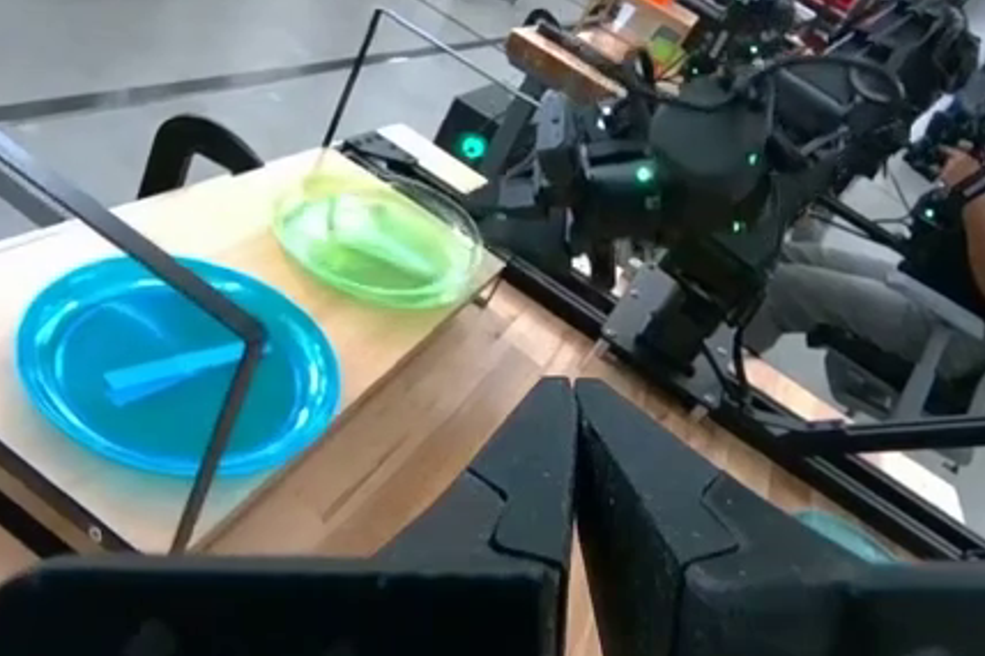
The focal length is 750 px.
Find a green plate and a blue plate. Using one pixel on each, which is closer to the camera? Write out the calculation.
Green plate: at (380, 238), depth ≈ 57.0 cm
Blue plate: at (125, 355), depth ≈ 37.5 cm
Comparison: 37.5 < 57.0
Closer: blue plate
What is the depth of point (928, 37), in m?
0.565
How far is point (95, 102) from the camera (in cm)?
223.5
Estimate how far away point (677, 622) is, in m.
0.061
